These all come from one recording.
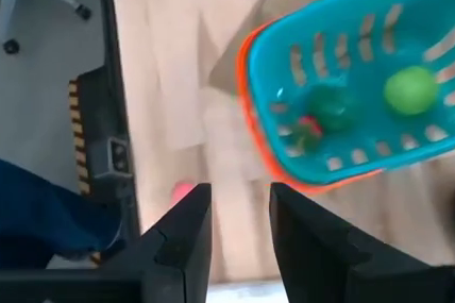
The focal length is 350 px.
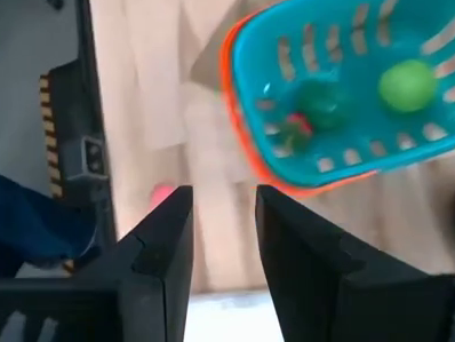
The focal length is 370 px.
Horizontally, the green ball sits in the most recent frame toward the right.
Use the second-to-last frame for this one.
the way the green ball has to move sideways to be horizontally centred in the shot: left.
